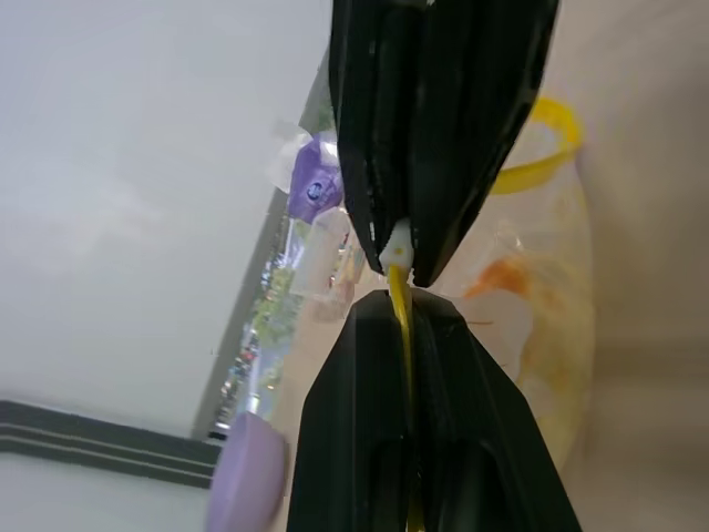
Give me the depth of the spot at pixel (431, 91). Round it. about 6 cm
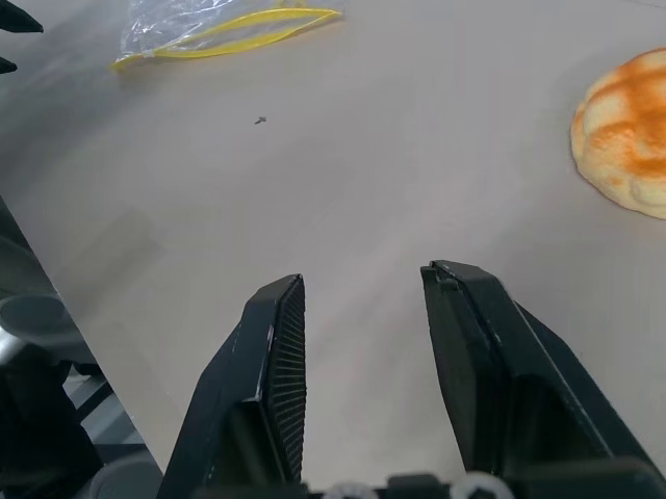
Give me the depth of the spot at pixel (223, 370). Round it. about 6 cm
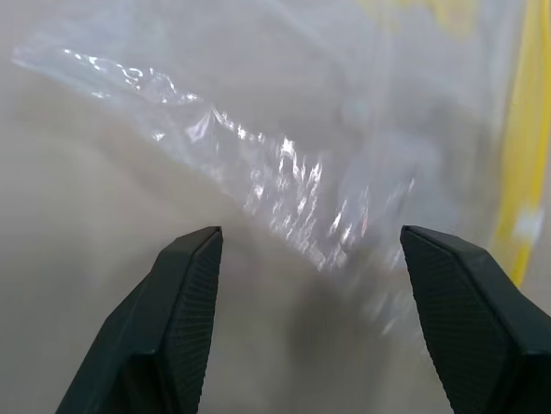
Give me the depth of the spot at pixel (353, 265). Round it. about 11 cm
